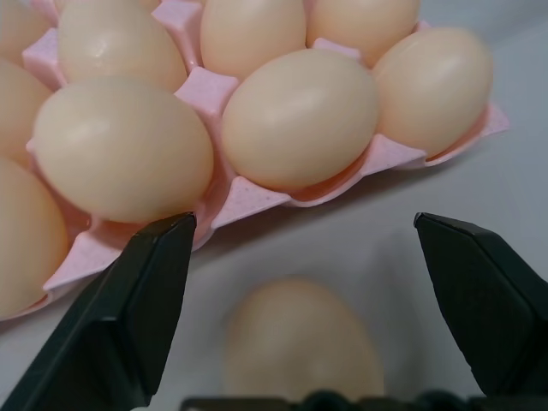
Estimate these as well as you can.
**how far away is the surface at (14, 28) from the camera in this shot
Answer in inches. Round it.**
It's roughly 5 in from the lens.

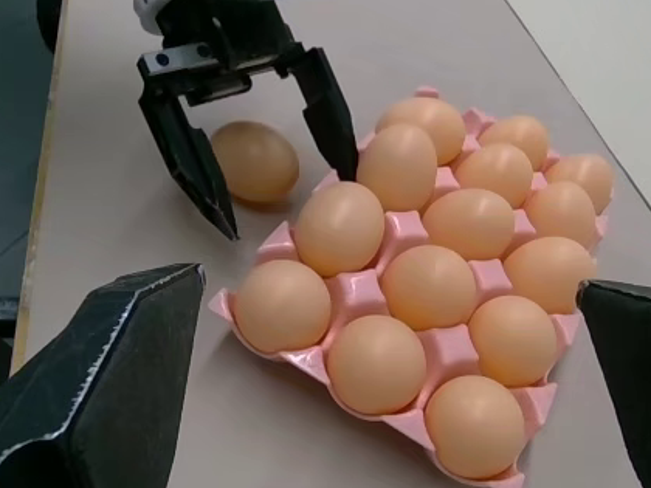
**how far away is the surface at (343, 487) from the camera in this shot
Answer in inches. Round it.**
It's roughly 9 in from the lens.

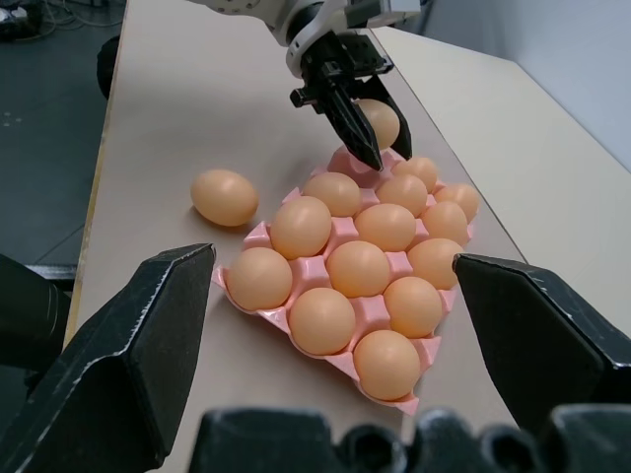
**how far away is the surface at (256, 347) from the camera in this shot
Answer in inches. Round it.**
It's roughly 9 in from the lens.

